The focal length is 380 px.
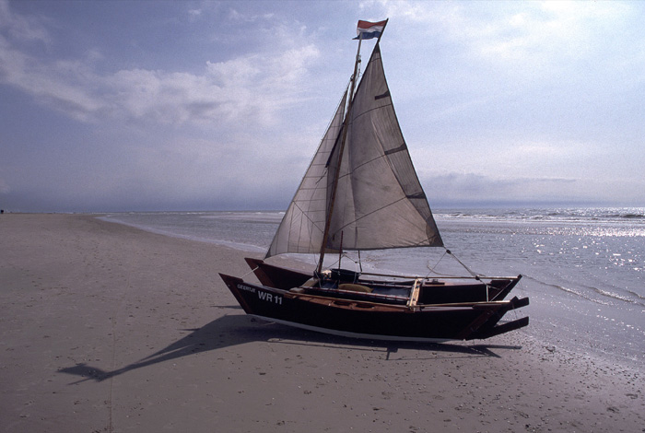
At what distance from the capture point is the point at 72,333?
7602 millimetres

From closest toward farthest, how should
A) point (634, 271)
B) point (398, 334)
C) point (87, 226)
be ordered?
point (398, 334)
point (634, 271)
point (87, 226)

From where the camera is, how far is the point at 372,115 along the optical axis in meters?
10.4

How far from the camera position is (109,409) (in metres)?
4.89

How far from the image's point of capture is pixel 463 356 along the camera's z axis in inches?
289

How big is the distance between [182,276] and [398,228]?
822 centimetres

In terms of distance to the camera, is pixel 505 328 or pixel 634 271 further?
pixel 634 271

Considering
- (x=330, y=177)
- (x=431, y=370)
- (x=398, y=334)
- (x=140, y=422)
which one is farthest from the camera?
(x=330, y=177)

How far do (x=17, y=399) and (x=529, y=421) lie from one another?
22.3 ft

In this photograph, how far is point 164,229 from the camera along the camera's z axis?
1574 inches

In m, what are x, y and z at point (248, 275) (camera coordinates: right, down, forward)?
(-2.76, 2.21, 14.12)

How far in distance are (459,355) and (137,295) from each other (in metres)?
8.74

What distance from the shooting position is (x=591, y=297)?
1166 cm

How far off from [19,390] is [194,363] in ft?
7.78

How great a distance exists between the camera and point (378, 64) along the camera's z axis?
10344mm

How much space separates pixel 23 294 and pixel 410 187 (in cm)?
1091

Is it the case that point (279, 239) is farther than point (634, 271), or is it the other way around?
point (634, 271)

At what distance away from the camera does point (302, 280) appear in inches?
435

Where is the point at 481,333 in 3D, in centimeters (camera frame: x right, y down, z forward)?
(327, 240, 779)

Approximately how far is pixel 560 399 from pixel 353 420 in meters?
3.24

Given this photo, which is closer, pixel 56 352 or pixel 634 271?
pixel 56 352

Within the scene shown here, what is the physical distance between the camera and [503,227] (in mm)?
44625

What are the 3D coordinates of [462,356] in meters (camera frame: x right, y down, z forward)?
(2.72, 2.72, 7.38)
